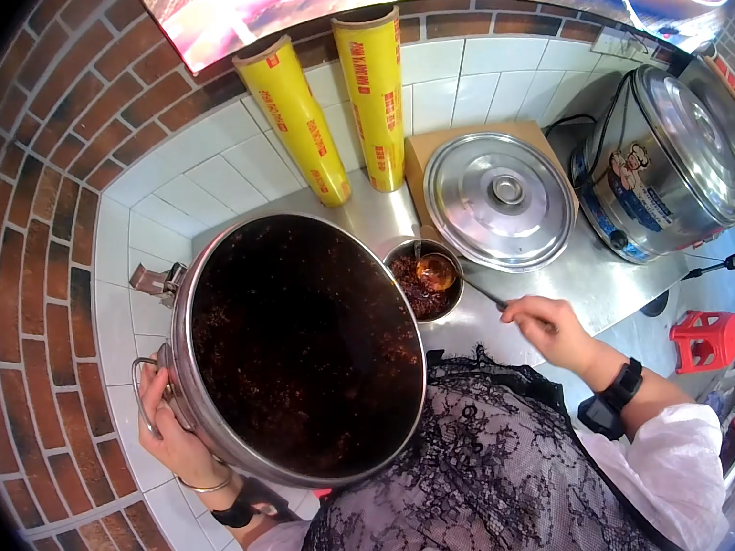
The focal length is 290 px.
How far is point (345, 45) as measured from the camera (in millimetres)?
287

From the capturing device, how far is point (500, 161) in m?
0.567

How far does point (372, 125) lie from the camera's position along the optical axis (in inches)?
17.74

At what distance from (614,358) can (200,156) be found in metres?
0.753

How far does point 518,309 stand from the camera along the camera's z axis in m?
0.313

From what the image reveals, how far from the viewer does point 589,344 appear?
26.3cm

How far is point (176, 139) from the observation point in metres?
0.411

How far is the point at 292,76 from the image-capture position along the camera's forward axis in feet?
1.042

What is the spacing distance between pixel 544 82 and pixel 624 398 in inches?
26.76

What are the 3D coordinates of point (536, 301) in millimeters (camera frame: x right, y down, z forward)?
(197, 30, 302)

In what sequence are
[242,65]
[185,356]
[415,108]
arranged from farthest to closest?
[415,108] → [242,65] → [185,356]

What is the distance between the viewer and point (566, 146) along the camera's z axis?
0.660 metres

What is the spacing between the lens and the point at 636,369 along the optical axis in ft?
0.729

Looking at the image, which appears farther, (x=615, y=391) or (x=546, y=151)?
(x=546, y=151)

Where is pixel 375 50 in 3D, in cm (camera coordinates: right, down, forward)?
(0.4, -28.6, 29.4)

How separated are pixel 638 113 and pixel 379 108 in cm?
51.9

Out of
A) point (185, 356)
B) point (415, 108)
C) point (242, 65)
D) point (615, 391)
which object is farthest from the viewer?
point (415, 108)

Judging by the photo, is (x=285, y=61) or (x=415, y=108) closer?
(x=285, y=61)

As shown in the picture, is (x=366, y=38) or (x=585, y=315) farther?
(x=585, y=315)

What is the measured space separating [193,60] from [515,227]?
0.608 metres

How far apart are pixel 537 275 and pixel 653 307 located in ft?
4.232

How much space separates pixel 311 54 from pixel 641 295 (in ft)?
3.130

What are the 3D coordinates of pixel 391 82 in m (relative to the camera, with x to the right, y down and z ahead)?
(0.030, -0.284, 0.363)
